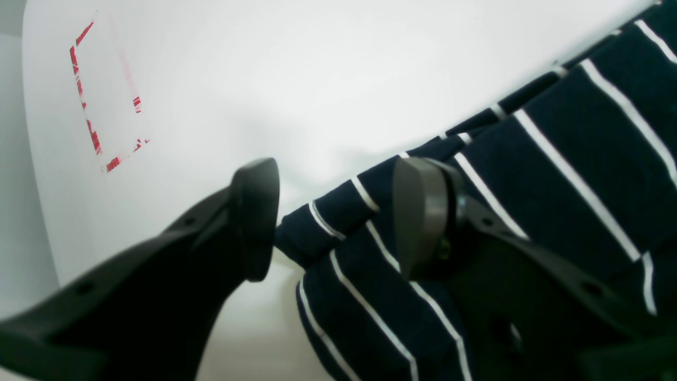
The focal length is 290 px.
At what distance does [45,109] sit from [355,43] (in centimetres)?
43.9

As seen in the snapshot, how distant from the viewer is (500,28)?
5.29 inches

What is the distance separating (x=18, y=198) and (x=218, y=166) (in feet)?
1.381

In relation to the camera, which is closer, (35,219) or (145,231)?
(145,231)

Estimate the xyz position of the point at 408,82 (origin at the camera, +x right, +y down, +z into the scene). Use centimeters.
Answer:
(3.4, -6.0, 15.4)

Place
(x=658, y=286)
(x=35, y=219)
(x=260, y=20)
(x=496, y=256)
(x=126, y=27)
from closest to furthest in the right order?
(x=496, y=256), (x=658, y=286), (x=260, y=20), (x=126, y=27), (x=35, y=219)

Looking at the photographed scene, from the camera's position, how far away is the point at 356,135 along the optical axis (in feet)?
0.550

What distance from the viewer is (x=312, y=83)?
0.180 metres

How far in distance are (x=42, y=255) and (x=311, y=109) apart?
1.592 feet

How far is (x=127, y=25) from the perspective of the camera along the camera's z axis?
269 mm

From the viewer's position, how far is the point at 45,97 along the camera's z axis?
0.362 meters

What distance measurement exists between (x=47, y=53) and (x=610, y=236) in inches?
22.61

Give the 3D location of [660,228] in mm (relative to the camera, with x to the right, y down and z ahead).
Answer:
(120, 13, 106)

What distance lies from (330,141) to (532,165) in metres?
0.106

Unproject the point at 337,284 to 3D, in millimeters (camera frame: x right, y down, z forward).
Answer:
(-4, 51, 162)

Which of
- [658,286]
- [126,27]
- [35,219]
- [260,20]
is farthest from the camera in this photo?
[35,219]

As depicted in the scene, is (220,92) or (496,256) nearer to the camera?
(496,256)

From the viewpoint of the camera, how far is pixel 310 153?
0.182 meters

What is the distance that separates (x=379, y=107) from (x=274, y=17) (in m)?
0.101

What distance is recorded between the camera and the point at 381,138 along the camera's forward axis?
16.1 centimetres

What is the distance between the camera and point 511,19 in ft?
0.434

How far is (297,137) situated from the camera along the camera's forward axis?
0.611ft

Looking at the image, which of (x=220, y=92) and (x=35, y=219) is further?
(x=35, y=219)
